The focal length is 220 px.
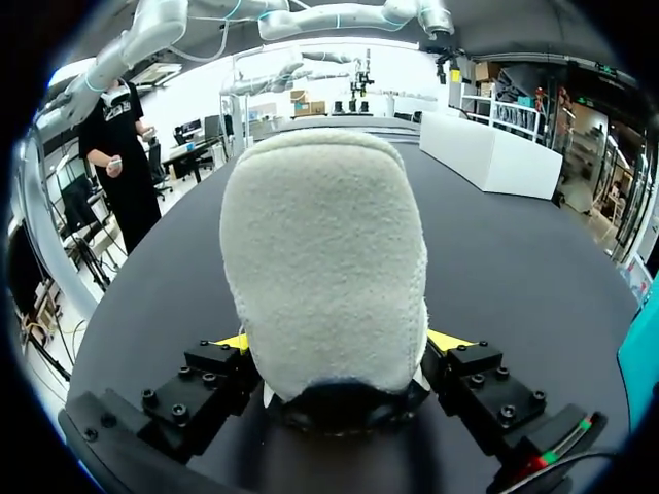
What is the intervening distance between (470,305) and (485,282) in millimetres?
41

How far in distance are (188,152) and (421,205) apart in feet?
5.92

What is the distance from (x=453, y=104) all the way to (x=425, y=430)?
5112mm

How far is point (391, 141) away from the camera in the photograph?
75.9 cm

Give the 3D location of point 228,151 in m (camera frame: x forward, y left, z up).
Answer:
(1.717, 1.138, 0.989)

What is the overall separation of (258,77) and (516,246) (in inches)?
75.03

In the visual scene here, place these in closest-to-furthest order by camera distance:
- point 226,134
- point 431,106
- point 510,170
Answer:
1. point 510,170
2. point 226,134
3. point 431,106

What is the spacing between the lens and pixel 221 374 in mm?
63

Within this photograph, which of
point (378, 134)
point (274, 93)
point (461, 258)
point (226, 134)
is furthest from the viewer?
point (226, 134)

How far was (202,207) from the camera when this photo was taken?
0.34 metres

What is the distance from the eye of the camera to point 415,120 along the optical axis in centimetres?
288.3

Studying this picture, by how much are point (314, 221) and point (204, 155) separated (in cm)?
520.0

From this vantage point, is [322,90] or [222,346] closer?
[222,346]

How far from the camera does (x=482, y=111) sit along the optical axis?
3071mm

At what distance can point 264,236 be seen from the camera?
0.174 ft

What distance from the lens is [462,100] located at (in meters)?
3.20

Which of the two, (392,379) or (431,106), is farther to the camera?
(431,106)

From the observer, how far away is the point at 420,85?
3000 mm

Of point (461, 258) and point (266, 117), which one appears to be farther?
point (266, 117)

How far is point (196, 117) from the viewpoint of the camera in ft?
10.57

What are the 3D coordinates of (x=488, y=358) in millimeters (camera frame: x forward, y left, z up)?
(61, -54, -39)

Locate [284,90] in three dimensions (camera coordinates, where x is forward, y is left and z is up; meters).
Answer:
(1.312, 0.479, 1.300)
